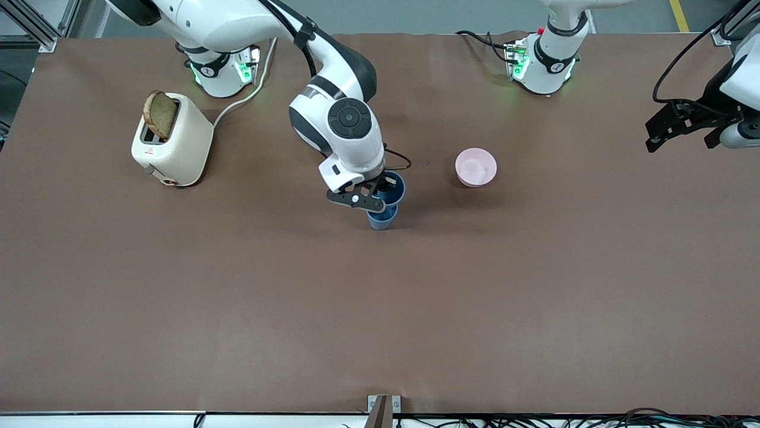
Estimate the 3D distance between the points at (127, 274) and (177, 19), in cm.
78.2
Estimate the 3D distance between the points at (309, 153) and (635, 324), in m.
1.025
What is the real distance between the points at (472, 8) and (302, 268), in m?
2.184
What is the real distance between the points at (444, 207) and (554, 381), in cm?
53.1
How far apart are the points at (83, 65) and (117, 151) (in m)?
0.395
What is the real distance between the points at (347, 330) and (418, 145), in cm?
59.1
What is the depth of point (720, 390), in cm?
95.7
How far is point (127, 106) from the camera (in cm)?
129.0
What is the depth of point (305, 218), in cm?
114.6
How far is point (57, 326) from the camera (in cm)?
104.3
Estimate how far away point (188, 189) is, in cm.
118.7
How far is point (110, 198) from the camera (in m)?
1.182
